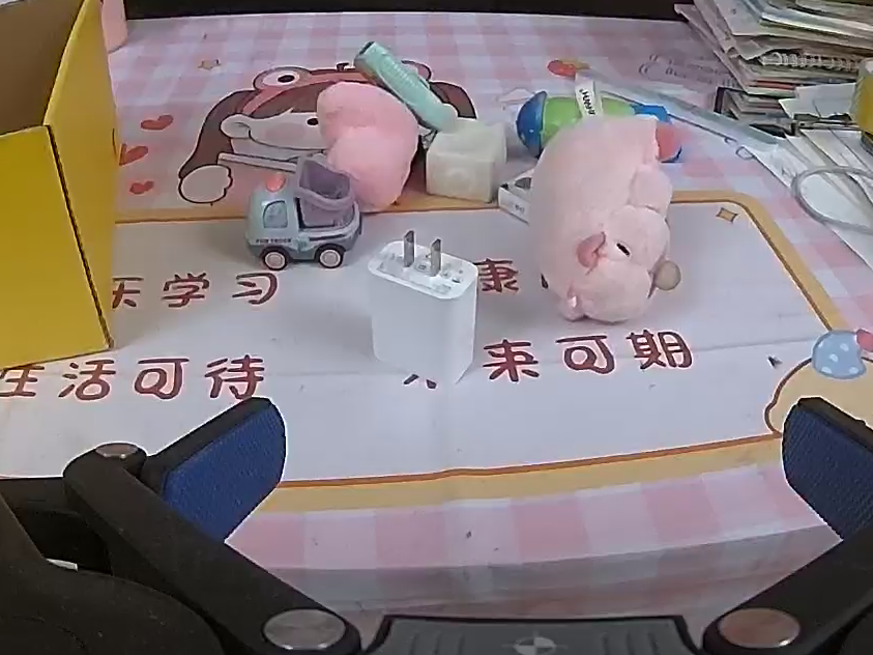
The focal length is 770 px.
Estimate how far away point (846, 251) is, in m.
0.461
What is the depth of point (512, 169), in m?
0.510
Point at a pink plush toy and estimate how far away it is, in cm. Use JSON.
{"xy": [601, 194], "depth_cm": 37.6}
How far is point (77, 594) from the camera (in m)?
0.054
